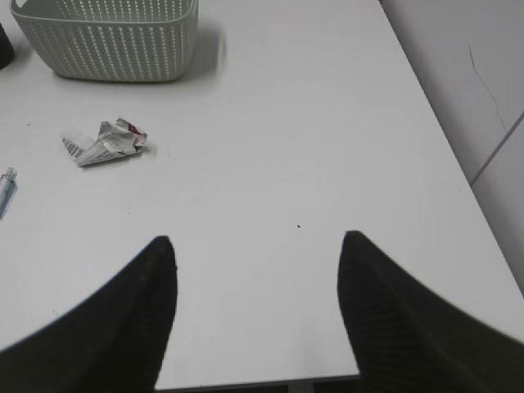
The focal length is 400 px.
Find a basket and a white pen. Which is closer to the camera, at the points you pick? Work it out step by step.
Basket: pixel (99, 40), depth ≈ 44.9 cm
White pen: pixel (8, 184), depth ≈ 40.0 cm
Comparison: 40.0 < 44.9
Closer to the camera: white pen
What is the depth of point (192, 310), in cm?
32.9
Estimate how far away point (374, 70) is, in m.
0.536
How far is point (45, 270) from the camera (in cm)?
34.8
